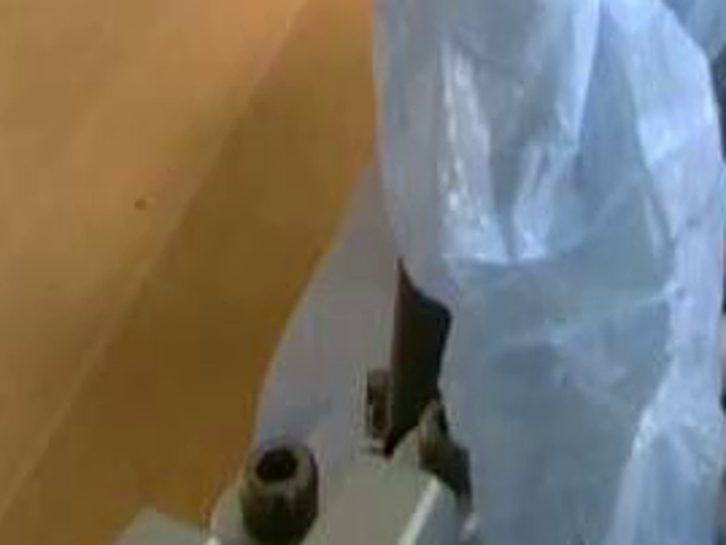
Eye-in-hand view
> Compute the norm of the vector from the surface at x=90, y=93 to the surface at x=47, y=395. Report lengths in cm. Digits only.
11.4
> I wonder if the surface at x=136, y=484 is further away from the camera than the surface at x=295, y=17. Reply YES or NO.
NO
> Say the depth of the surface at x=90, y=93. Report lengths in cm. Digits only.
43.9
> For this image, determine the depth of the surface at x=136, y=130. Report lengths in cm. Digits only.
43.4
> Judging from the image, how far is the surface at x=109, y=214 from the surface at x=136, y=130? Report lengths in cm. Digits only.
3.5
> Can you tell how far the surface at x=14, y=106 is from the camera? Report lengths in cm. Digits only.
43.5
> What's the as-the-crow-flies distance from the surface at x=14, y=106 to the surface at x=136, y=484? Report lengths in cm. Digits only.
15.4
